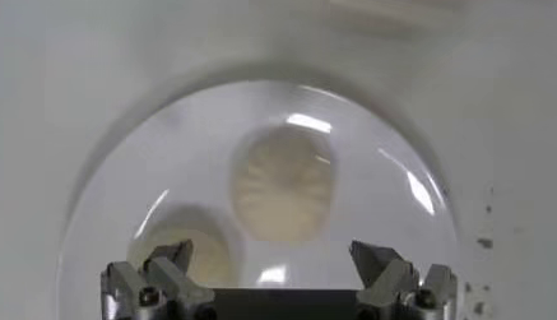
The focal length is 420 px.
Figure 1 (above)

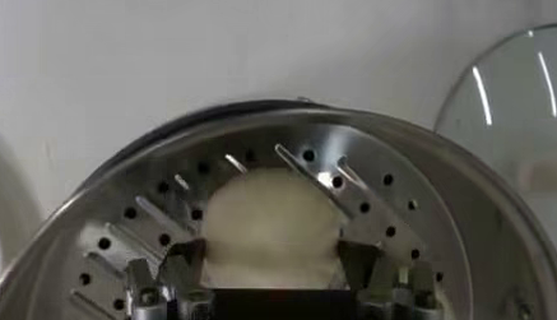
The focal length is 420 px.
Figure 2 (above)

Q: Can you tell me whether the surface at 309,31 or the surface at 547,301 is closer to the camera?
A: the surface at 547,301
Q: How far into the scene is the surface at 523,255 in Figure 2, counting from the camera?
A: 25.4cm
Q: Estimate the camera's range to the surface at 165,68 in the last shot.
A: 36.0cm
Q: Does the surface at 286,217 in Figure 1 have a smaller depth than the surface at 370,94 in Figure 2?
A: yes
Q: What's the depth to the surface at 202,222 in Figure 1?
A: 32.7cm
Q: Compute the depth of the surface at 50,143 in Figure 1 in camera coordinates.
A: 31.6cm
